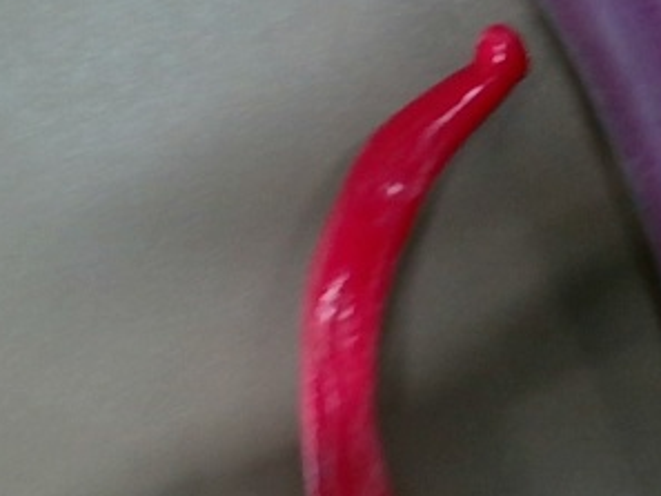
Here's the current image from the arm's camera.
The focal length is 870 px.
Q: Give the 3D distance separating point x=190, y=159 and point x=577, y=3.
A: 0.086 m
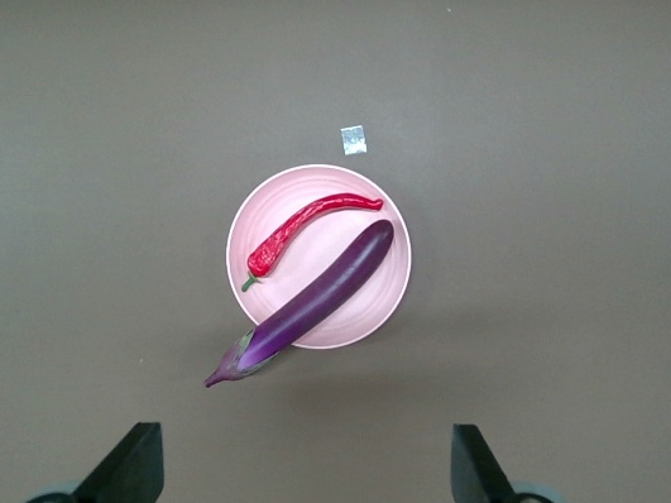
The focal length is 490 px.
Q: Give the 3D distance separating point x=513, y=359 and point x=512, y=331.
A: 0.032 m
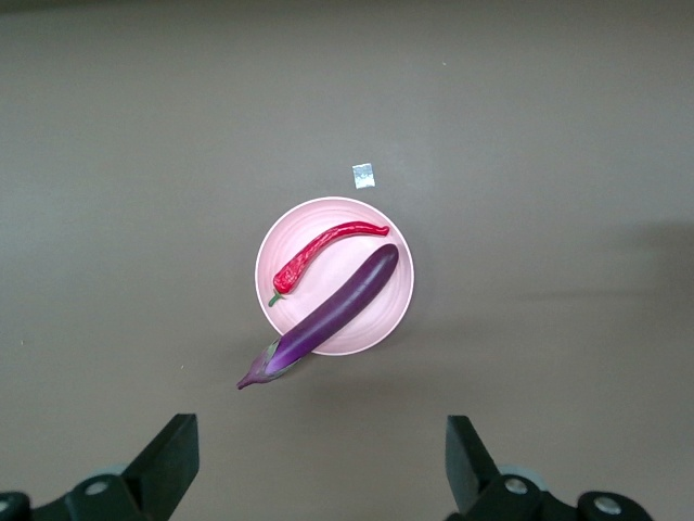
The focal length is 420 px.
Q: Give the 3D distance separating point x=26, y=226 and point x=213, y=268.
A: 0.262 m
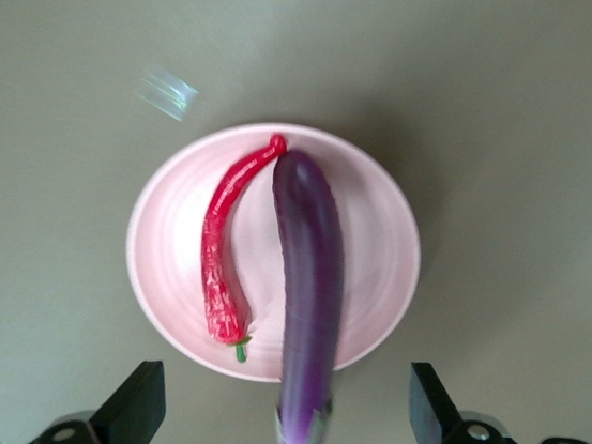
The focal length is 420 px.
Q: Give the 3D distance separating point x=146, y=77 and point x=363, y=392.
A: 0.302 m
